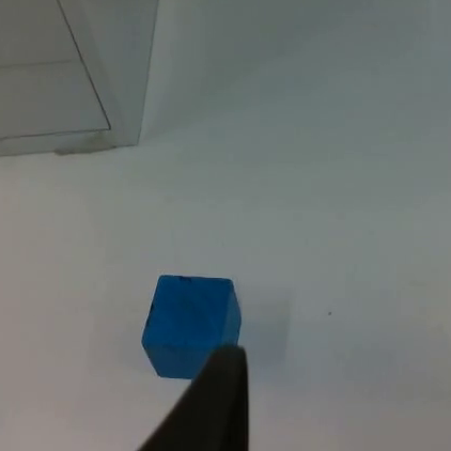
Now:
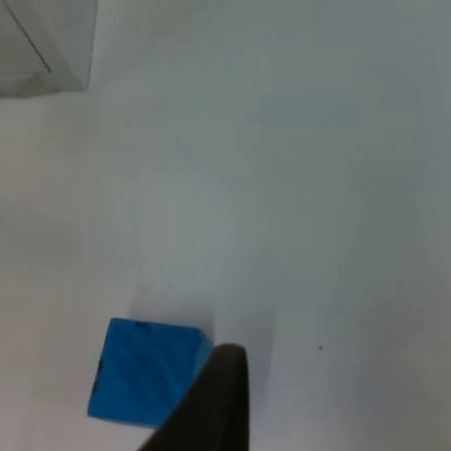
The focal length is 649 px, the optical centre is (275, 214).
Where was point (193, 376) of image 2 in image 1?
[227, 312]
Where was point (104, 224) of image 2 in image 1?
[150, 235]
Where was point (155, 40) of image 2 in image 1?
[190, 110]
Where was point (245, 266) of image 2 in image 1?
[265, 258]
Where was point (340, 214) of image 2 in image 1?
[341, 218]
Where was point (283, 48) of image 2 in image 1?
[290, 111]
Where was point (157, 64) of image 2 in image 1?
[192, 126]
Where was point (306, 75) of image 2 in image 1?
[309, 127]
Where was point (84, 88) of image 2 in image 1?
[135, 143]
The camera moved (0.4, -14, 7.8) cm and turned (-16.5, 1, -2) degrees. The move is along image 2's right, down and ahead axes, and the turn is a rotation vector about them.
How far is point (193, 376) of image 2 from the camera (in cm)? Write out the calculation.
Match in image 1: (227, 312)
Lens distortion: small
With the camera's turn undone = (227, 312) rotated by (16.5, -1, 2) degrees = (215, 122)
Disparity in y = 122 - 376 = -254 px
Pixels from centre = 122 - 214 = -92 px
Depth = (focal length * move down - pixels from centre * move ahead) / disparity = (649 * (-14) - (-92) * 7.8) / (-254) = (-9086 - (-717.6)) / (-254) = -8368.4 / (-254) = 32.9 cm
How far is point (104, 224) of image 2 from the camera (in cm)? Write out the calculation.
Match in image 1: (150, 235)
Lens distortion: small
With the camera's turn undone = (150, 235) rotated by (16.5, -1, 2) degrees = (136, 39)
Disparity in y = 39 - 224 = -185 px
Pixels from centre = 39 - 214 = -175 px
Depth = (focal length * move down - pixels from centre * move ahead) / disparity = (649 * (-14) - (-175) * 7.8) / (-185) = (-9086 - (-1365)) / (-185) = -7721 / (-185) = 41.7 cm
